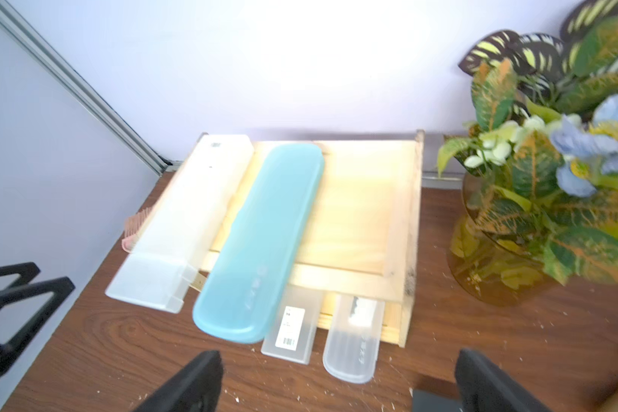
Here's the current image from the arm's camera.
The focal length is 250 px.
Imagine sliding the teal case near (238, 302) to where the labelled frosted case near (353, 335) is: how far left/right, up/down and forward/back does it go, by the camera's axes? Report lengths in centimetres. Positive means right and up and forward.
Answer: 11.9, -9.2, 15.4
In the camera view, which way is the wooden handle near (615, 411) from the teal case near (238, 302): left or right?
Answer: right
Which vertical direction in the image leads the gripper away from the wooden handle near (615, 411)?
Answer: up
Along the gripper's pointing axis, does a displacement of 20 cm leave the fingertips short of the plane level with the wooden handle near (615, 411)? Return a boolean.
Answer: False
